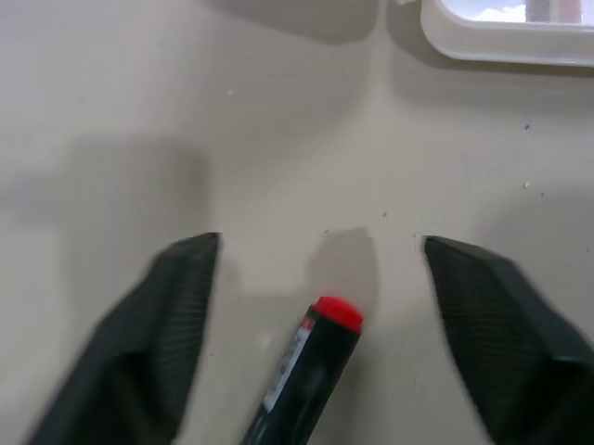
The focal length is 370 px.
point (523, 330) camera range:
6.3 cm
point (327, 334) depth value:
10.6 cm
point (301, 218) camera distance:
13.0 cm
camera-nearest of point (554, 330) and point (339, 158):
point (554, 330)
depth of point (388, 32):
14.0 cm
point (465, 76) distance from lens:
13.7 cm
